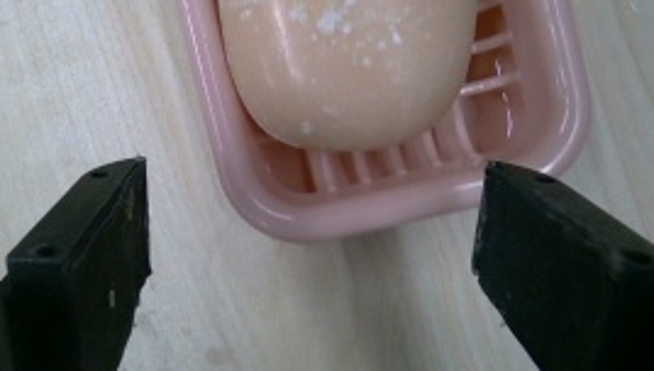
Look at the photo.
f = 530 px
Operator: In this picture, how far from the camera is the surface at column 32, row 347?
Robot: That's 64 millimeters.
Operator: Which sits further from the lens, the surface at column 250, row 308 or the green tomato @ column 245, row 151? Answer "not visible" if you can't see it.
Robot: not visible
